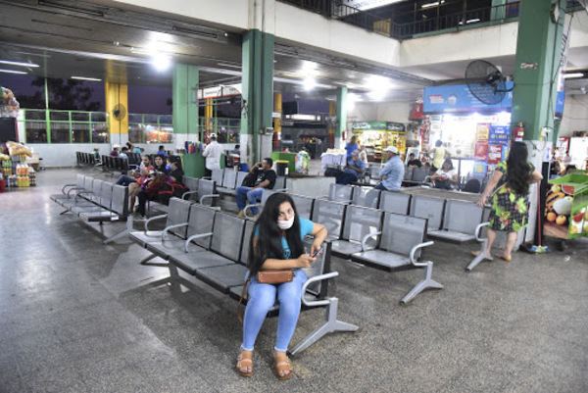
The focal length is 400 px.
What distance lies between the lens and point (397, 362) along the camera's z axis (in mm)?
3078

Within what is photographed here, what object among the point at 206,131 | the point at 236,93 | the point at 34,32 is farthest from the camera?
the point at 206,131

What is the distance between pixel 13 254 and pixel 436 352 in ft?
18.6

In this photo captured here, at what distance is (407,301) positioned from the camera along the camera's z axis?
13.7 ft

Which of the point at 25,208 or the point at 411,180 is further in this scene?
the point at 411,180

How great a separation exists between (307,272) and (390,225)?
3.58 feet

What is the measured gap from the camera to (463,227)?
219 inches

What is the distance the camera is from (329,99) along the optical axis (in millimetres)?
30969

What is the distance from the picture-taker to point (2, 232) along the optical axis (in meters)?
6.93

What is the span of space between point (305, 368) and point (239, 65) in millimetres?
14645

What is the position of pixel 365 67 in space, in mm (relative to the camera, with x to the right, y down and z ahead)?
(2765, -5035, 15750)

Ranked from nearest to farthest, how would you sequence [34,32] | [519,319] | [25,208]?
[519,319] < [25,208] < [34,32]

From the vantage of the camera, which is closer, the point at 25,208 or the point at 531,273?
the point at 531,273

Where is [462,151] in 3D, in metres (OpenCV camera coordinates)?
(5.45, -1.46, 13.12)

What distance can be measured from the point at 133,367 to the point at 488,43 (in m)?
14.1

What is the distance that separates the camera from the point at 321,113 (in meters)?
32.8

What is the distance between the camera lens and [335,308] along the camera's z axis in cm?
339

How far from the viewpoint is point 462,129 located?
42.9 ft

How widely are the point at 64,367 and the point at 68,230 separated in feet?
16.0

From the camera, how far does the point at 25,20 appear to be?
31.9 feet

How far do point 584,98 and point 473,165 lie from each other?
14875 millimetres

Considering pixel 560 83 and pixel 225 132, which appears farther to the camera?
pixel 225 132

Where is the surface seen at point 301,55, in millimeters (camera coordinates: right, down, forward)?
(237, -4550, 13047)
